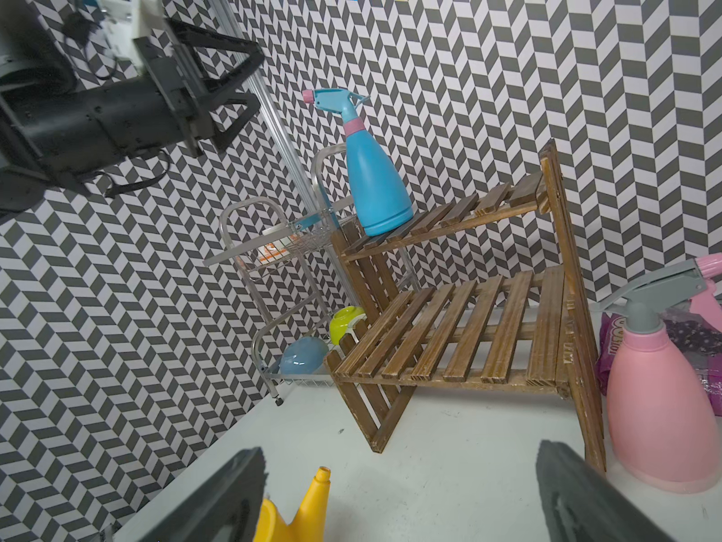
Measured only along the gripper's pointing direction, how far away from the fingertips is the opaque yellow watering can? Tell me briefly.
Answer: About 13.8 cm along the axis.
The opaque yellow watering can - right of the hand or not?
Answer: nope
Does the pink spray bottle appear on the right-hand side relative to the gripper?
Answer: yep
I need to line up with the pink nozzle near (713, 264). How far sideways? Tell me briefly.
Answer: About 23.2 cm right, I think.
The opaque yellow watering can: does the gripper go up or down in its camera picture to point straight at it? Tell me briefly.
Answer: Needs to go down.
Tell me the up/down offset of the pink nozzle near (713, 264) relative to the end effector's line of sight in the wrist image. Tell me briefly.
Answer: 0.4 cm up relative to the gripper axis.
Along the gripper's pointing direction, how far is the fingertip plane from the pink nozzle near (713, 264)? Tell me briefly.
Answer: Roughly 13.8 cm ahead of the tips.
